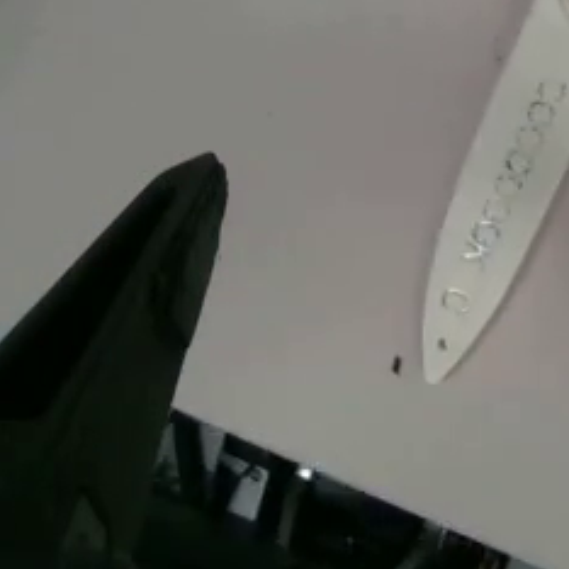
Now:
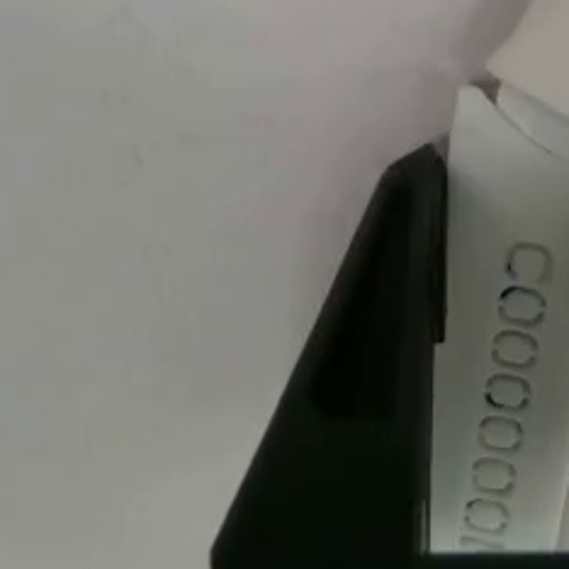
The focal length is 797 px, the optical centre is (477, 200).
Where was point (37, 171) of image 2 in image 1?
[289, 4]
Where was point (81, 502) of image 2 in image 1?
[278, 224]
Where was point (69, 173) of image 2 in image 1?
[306, 7]
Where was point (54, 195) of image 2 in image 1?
[296, 20]
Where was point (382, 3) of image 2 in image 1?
out of view
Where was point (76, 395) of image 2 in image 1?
[287, 149]
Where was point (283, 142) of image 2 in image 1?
out of view
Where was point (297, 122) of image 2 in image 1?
out of view
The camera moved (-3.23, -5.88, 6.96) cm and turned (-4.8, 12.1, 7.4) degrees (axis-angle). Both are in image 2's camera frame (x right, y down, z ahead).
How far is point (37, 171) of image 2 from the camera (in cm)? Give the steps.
Match in image 1: (289, 4)
Lens distortion: small
With the camera's turn undone = (289, 4) rotated by (4.8, -12.1, -7.4) degrees = (60, -47)
Disparity in y = -47 - 171 = -218 px
Pixels from centre = -47 - 200 = -247 px
Depth = (focal length · move down - pixels from centre · move ahead) / disparity = (797 · (-5.88) - (-247) · 6.96) / (-218) = (-4686.36 - (-1719.12)) / (-218) = -2967.24 / (-218) = 13.6 cm
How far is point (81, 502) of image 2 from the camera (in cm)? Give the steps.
Match in image 1: (278, 224)
Lens distortion: small
With the camera's turn undone = (278, 224) rotated by (4.8, -12.1, -7.4) degrees = (88, 195)
Disparity in y = 195 - 502 = -307 px
Pixels from centre = 195 - 200 = -5 px
Depth = (focal length · move down - pixels from centre · move ahead) / disparity = (797 · (-5.88) - (-5) · 6.96) / (-307) = (-4686.36 - (-34.8)) / (-307) = -4651.56 / (-307) = 15.2 cm
